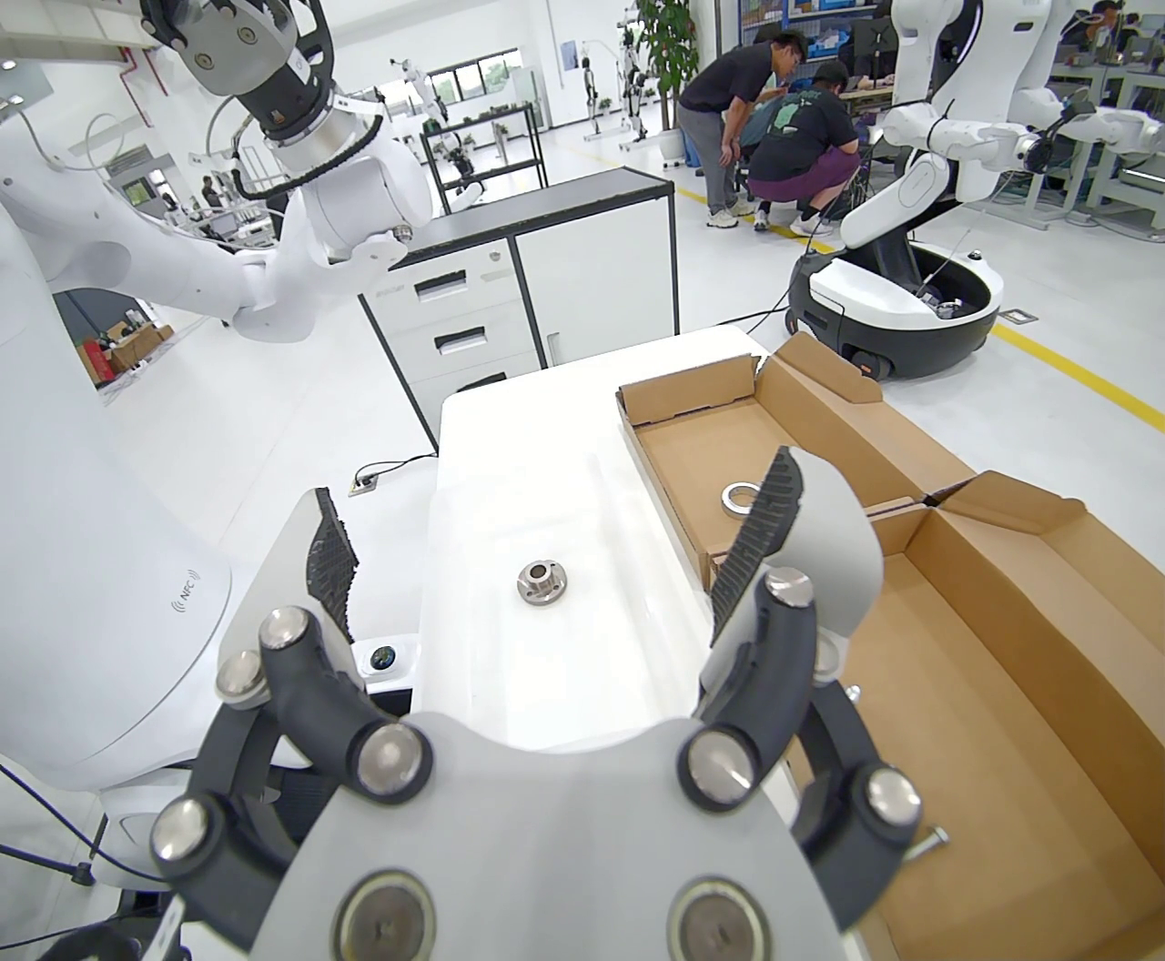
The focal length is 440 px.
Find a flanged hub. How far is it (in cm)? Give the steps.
Location: (543, 583)
Opposite edges: (517, 582), (566, 582)
Size in pixels = 566 - 517 = 49 px
Real size: about 5.5 cm
Distance from the camera = focal length * real size / size in pixels = 440 * 5.5 / 49 = 49.4 cm
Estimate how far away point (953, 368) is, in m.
1.631
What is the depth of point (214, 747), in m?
0.067
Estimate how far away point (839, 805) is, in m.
0.060
